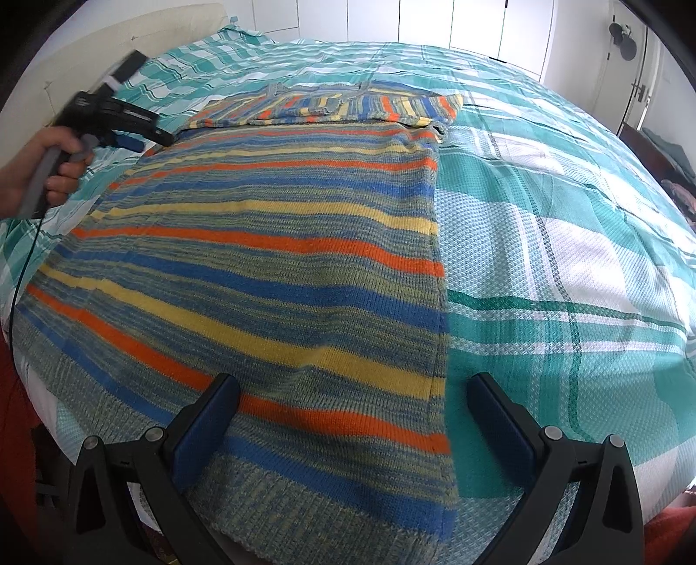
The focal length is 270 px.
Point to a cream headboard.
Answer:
[86, 52]

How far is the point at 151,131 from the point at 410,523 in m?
0.370

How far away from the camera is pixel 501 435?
0.073 metres

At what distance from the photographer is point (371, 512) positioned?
2.71 inches

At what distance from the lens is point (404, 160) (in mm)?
168

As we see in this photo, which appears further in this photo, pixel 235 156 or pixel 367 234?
pixel 235 156

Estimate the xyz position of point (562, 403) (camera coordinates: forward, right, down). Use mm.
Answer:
(87, 96, 48)

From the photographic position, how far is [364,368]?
9.6 centimetres

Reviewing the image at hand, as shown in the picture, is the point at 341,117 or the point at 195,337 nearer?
the point at 195,337

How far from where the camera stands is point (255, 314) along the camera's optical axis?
0.112 m

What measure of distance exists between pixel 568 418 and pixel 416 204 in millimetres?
136

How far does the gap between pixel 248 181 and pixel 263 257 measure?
7.9 cm

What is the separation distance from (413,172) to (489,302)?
9.7 centimetres

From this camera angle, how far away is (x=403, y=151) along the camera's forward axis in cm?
17.8

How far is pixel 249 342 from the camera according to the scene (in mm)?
106

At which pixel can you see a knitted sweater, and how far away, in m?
(269, 261), 0.126 m

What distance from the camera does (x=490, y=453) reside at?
82mm

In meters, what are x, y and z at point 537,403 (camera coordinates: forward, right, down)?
(0.090, 0.081, 0.045)

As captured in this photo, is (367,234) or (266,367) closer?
(266,367)
